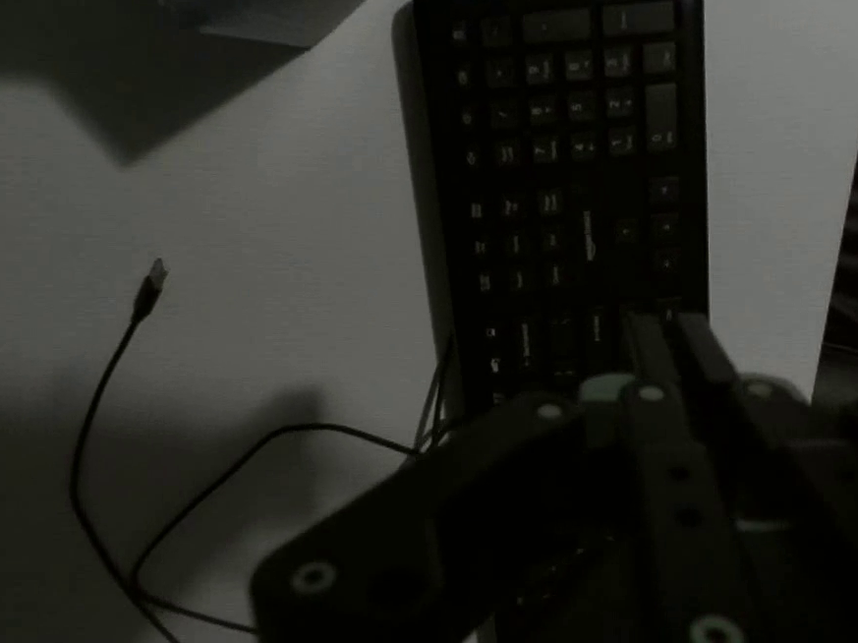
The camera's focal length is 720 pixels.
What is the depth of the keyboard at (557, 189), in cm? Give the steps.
Actual span ≈ 13.6 cm
Opposite edges: (440, 204), (705, 171)
Apparent span = sqrt((705 - 440)^2 + (204 - 171)^2) = 267 px
Distance = focal length * actual span / apparent span = 720 * 13.6 / 267 = 36.7 cm
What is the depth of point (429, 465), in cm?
10.6
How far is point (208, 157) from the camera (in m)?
0.380
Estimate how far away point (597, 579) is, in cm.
8.7
